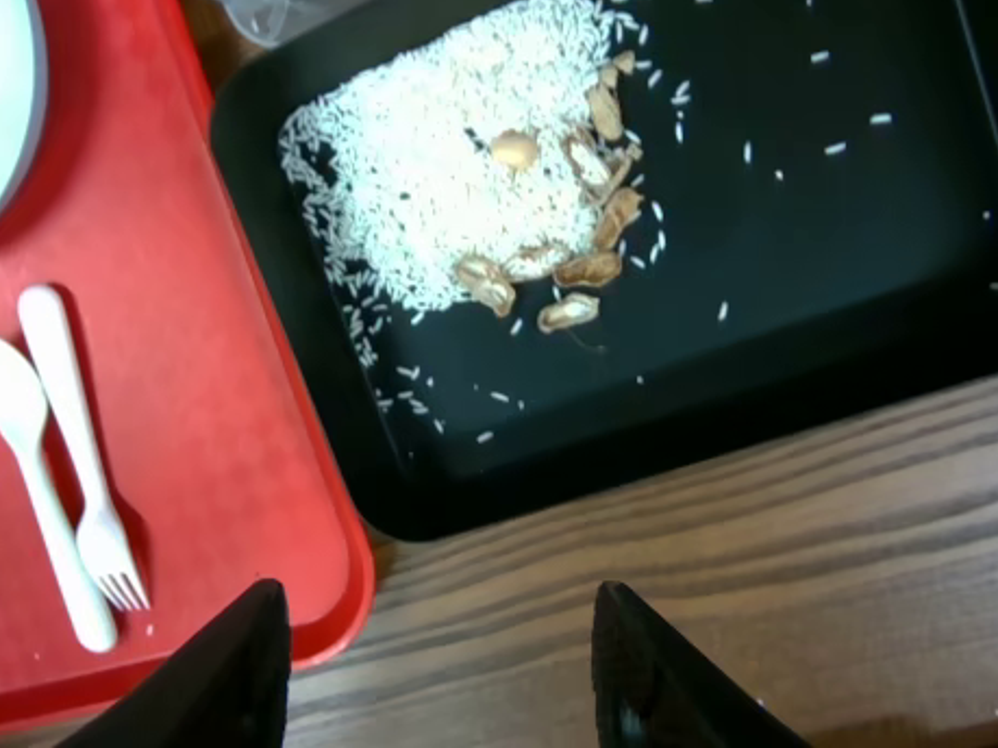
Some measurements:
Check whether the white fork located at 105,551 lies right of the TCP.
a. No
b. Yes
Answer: a
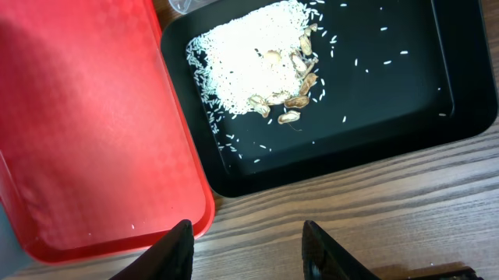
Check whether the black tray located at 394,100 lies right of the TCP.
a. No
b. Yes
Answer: b
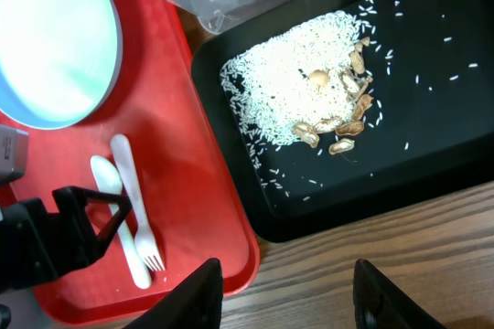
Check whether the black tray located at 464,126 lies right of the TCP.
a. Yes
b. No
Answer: a
